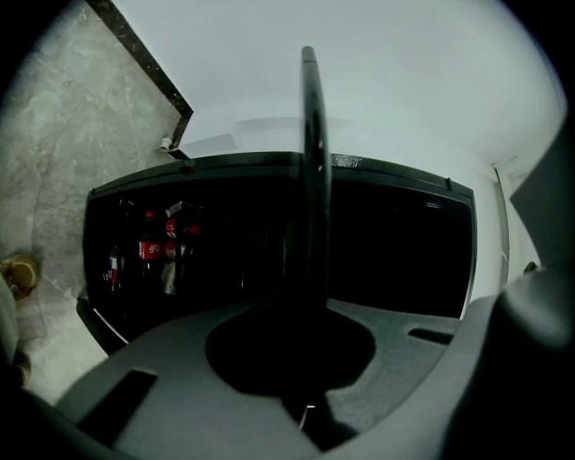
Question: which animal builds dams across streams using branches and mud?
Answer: Beavers build dams out of branches and mud.

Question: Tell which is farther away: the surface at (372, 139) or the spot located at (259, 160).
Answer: The surface at (372, 139).

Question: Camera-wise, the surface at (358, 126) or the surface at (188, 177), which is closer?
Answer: Going with the surface at (188, 177).

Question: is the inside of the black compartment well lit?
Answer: No, it's very dark in there and most of the interior is lost in black.

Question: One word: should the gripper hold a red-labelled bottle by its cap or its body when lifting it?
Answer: Body

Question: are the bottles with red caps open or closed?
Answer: They look closed, with the red caps still on.

